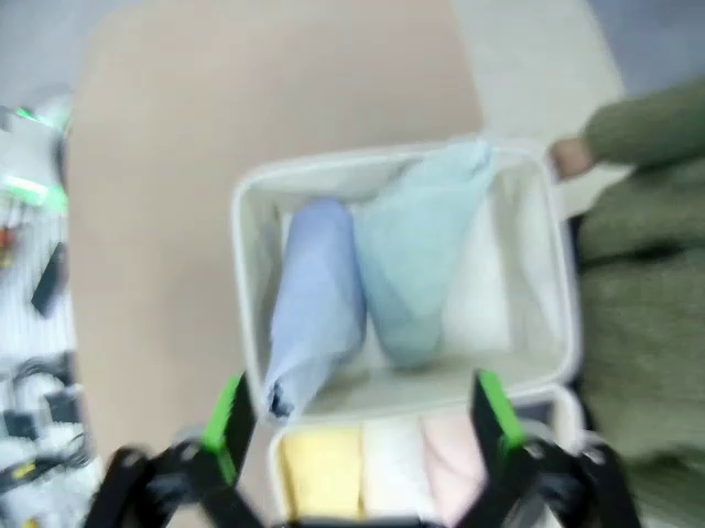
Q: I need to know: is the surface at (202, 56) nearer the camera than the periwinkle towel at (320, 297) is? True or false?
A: false
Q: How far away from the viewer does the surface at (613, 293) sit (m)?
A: 0.377
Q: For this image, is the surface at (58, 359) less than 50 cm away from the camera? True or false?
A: false
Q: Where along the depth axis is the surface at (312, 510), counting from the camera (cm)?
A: 34.0
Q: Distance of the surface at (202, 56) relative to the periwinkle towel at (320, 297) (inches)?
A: 16.1
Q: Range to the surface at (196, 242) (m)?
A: 0.466
